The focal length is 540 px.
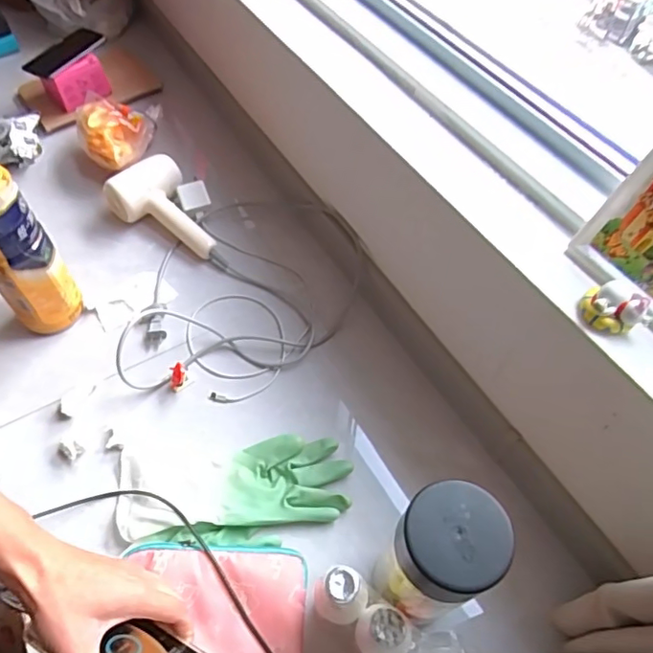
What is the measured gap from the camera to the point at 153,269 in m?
0.86

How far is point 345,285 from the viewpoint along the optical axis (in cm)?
84.5

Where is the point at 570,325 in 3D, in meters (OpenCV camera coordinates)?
(0.223, -0.001, 0.506)

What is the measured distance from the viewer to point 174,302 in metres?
0.83

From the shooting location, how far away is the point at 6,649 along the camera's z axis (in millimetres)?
858

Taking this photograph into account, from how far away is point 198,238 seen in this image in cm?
85.5

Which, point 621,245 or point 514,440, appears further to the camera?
point 514,440

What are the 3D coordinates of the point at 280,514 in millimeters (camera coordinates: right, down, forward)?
(-55, 221, 632)

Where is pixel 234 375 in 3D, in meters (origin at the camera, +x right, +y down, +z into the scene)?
(-0.130, 0.069, 0.756)

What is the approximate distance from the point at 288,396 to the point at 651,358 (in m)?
0.42

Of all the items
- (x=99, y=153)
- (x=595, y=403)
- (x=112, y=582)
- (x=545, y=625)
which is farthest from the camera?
(x=99, y=153)

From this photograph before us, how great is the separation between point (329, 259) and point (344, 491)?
0.37 metres

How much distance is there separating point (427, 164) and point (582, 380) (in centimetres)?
38.2

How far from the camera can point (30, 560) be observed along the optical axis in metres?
0.36

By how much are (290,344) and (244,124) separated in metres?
0.48

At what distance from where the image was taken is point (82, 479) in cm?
68.0

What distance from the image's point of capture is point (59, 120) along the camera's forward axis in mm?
1015

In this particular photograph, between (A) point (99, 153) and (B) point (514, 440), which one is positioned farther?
(A) point (99, 153)

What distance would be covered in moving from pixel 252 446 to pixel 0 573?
0.35 m

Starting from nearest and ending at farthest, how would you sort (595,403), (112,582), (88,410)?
1. (112,582)
2. (595,403)
3. (88,410)

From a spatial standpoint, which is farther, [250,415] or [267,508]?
[250,415]

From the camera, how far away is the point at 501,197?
0.64m

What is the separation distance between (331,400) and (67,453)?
34.4 cm
